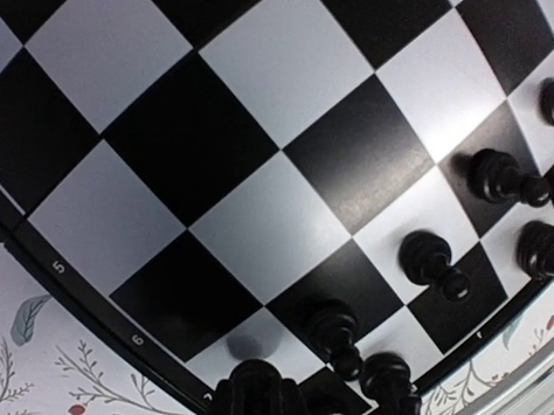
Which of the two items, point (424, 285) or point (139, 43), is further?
point (424, 285)

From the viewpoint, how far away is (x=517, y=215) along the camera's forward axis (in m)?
0.116

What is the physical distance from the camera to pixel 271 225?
104 mm

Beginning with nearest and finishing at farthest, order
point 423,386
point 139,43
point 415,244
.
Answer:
1. point 139,43
2. point 415,244
3. point 423,386

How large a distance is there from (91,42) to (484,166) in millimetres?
111

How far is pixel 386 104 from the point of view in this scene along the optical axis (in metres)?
0.099

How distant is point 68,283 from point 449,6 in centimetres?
13.2

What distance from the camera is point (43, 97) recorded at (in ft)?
0.280

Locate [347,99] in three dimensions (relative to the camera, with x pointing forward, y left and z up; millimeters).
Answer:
(97, -18, 27)

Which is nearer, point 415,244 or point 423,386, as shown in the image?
point 415,244

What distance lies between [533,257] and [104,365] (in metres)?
0.154

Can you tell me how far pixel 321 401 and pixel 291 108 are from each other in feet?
0.318

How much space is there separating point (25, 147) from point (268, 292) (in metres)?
0.077

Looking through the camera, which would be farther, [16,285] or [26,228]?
[16,285]

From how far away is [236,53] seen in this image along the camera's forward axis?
0.090 m

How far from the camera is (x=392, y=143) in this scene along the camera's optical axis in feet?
0.335

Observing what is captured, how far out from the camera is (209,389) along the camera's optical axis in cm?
11.8

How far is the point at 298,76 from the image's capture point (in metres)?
0.094

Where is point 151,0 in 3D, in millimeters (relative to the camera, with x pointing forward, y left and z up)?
(83, 30, 49)

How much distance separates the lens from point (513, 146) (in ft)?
0.355

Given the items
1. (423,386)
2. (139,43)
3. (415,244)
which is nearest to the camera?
(139,43)

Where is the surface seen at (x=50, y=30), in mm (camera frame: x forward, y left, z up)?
(81, 56, 44)

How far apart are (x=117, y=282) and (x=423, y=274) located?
0.280ft
